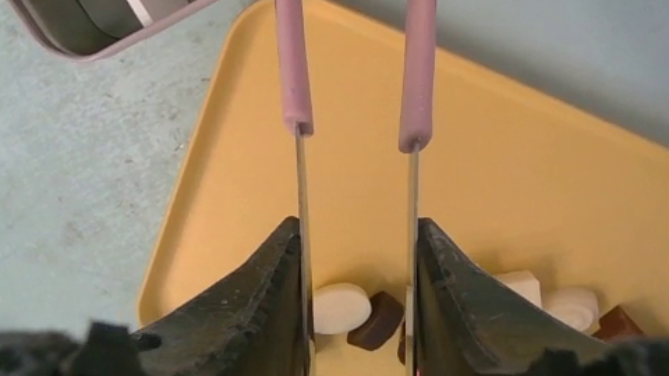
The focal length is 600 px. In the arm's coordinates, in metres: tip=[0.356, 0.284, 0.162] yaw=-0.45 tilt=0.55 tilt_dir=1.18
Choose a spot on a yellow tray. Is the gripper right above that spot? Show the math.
Yellow tray: pixel (562, 199)
Where the gripper would land: (372, 89)
Gap right in the picture ≈ 0.098 m
Gap up in the picture ≈ -0.059 m
Picture right, in the arm's axes = (cos(yaw), sin(yaw)) = (cos(-0.45), sin(-0.45)) = (0.900, -0.435)
Picture up, in the arm's axes = (-sin(yaw), cos(yaw)) = (0.435, 0.900)
Move = gap right × picture right + gap up × picture up = 0.098 × (0.900, -0.435) + (-0.059) × (0.435, 0.900) = (0.063, -0.096) m
Goal = tip + move = (0.356, 0.284) + (0.063, -0.096) = (0.419, 0.188) m
Length of the move = √(0.063² + (-0.096)²) = 0.115 m
Lined up (within 0.02 m)? 0.115 ≥ 0.02, so no
